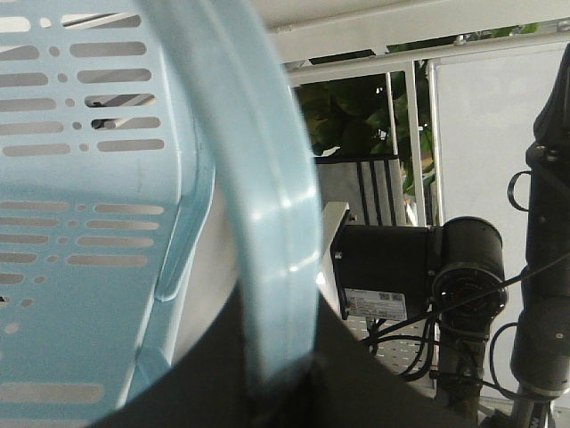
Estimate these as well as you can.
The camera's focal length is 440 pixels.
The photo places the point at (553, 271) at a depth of 38.2 centimetres.
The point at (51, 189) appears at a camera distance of 29.9 centimetres.
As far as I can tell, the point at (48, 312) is 24.3 centimetres from the camera.
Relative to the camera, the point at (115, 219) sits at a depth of 29.9 centimetres.
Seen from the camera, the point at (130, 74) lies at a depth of 27.1 centimetres.
